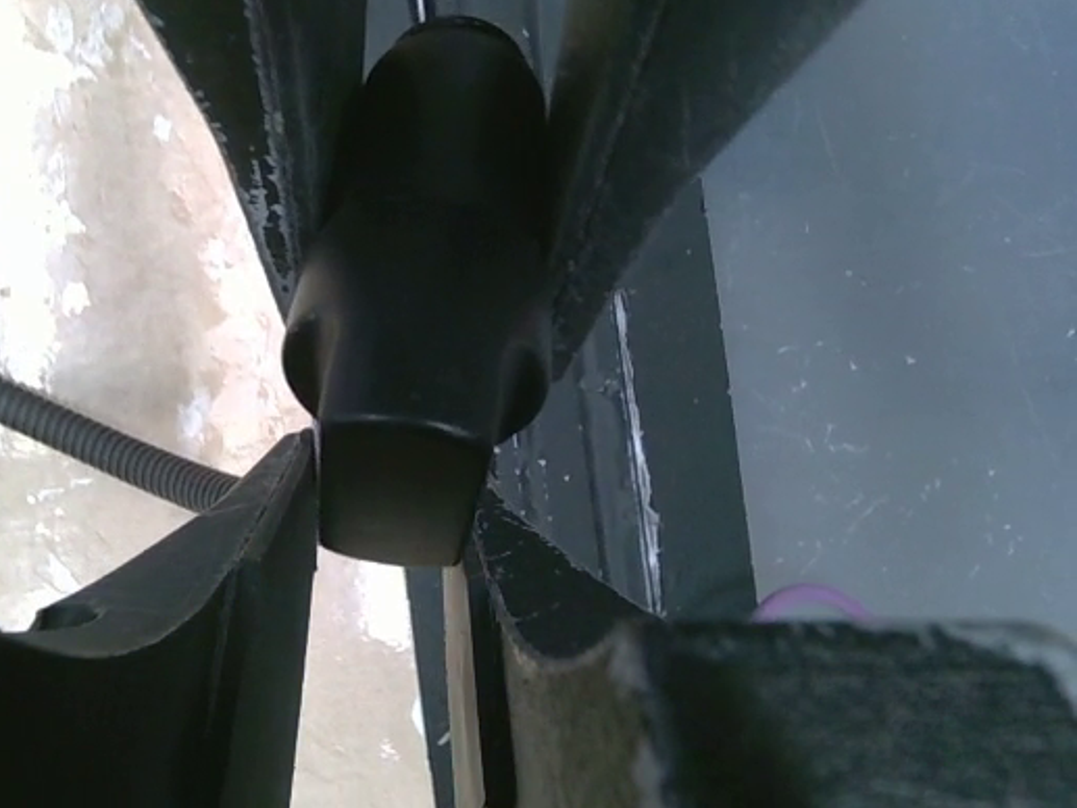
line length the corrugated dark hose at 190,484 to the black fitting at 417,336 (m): 0.24
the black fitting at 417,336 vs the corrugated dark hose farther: corrugated dark hose
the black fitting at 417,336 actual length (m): 0.06
